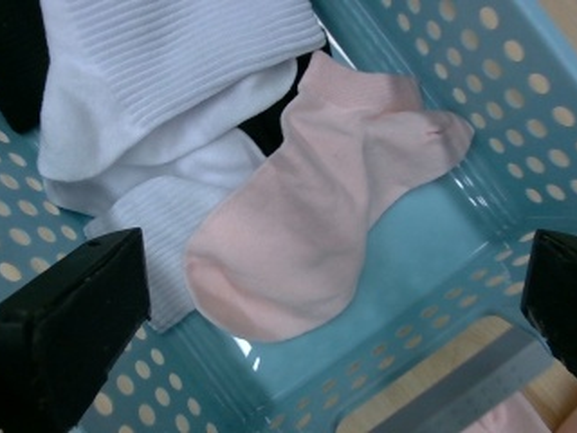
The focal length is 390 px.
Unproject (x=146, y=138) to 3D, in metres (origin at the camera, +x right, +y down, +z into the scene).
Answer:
(-0.068, -0.038, 0.190)

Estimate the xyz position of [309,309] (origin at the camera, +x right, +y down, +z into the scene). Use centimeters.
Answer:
(1.0, 4.6, 19.6)

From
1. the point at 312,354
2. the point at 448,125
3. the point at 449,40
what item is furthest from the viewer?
the point at 312,354

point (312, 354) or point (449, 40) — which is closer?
point (449, 40)

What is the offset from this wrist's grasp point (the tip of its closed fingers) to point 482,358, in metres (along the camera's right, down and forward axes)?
(0.055, 0.043, 0.021)

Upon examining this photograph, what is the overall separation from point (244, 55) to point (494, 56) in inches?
4.04

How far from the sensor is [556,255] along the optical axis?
0.250 ft

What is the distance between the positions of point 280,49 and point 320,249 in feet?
0.30

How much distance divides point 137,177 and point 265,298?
90 mm

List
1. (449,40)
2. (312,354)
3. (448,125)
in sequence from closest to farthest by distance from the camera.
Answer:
(449,40) < (448,125) < (312,354)

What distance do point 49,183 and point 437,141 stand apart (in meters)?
0.19

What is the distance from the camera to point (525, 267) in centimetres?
16.2

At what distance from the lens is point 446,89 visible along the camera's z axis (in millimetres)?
192

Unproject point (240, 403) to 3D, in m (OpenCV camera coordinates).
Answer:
(-0.025, 0.100, 0.210)

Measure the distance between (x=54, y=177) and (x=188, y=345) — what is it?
0.344 feet

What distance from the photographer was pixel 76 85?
0.553 ft

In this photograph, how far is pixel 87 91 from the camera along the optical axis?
6.68 inches

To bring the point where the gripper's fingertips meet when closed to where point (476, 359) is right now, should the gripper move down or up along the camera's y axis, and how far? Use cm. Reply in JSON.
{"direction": "down", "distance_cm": 4.4}

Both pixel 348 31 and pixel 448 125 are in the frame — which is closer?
pixel 448 125

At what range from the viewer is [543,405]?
0.20m

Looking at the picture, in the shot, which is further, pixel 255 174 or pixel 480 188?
pixel 480 188

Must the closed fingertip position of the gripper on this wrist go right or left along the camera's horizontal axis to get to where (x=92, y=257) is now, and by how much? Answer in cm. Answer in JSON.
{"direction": "left", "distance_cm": 4.9}

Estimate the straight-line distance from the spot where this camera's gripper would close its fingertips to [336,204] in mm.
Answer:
64

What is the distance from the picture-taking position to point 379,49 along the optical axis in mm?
208

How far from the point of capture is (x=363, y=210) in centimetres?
18.0

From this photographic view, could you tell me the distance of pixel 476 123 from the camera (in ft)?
0.61

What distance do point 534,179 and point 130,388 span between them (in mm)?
198
